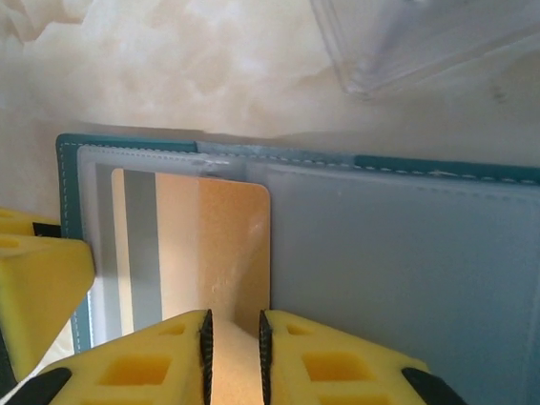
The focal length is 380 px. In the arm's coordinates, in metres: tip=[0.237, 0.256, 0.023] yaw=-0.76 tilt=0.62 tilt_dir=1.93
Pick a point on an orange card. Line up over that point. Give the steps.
Orange card: pixel (216, 250)
Going straight down, the gripper lands at: (254, 313)
Gap right in the image ≈ -0.012 m
Gap up in the image ≈ 0.016 m
Image right, in the arm's axes = (cos(yaw), sin(yaw)) = (cos(-0.76), sin(-0.76)) = (0.725, -0.689)
Image up, in the arm's axes = (-sin(yaw), cos(yaw)) = (0.689, 0.725)
Move = gap right × image right + gap up × image up = -0.012 × (0.725, -0.689) + 0.016 × (0.689, 0.725) = (0.002, 0.020) m
Goal = tip + move = (0.237, 0.256) + (0.002, 0.020) = (0.239, 0.276) m
Length of the move = √(0.002² + 0.020²) = 0.02010 m
Lined up before the move (within 0.02 m)? 0.02010 ≥ 0.02, so no
